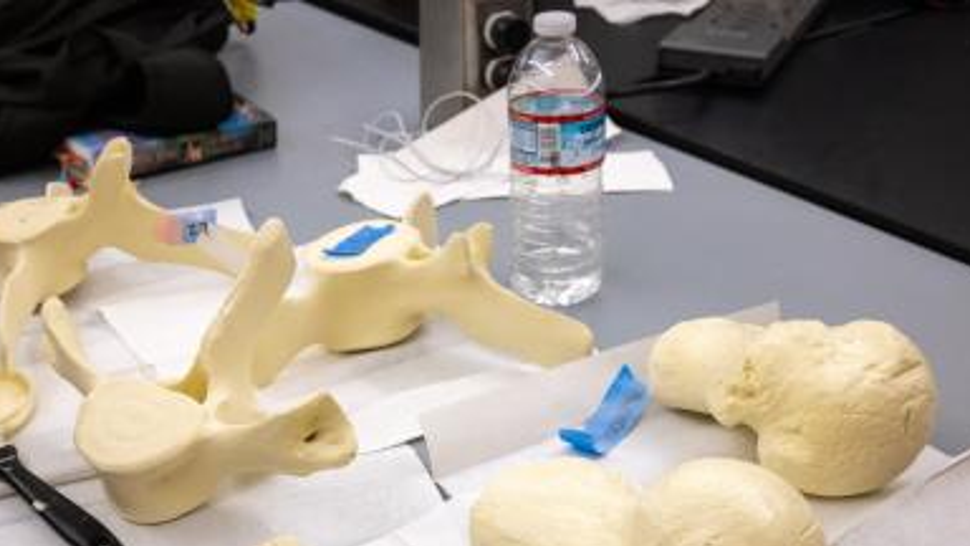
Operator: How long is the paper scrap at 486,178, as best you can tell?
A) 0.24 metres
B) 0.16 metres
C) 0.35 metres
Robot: A)
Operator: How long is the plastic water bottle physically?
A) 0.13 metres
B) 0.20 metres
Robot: B)
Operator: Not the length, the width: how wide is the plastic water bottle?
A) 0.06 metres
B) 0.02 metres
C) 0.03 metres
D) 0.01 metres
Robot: A)
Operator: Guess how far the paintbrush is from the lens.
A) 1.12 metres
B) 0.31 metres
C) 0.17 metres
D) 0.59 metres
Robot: A)
